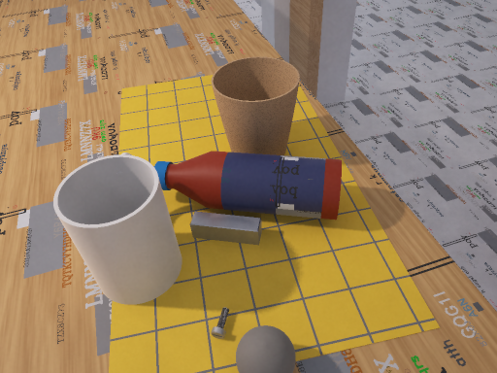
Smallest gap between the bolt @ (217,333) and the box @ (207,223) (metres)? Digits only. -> 0.072
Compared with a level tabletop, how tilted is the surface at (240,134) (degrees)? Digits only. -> 82
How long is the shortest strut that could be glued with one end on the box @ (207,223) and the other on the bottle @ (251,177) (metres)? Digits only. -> 0.009
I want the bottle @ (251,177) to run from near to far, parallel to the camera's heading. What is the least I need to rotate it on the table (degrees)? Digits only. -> 77
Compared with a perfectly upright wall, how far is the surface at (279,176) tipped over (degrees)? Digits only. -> 61
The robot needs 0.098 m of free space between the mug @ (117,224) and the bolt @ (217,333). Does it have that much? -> nope
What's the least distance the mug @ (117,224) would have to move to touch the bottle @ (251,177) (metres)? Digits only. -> 0.012
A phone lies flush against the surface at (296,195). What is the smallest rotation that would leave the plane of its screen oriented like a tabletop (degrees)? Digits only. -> 63
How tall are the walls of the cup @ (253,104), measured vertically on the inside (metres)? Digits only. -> 0.092
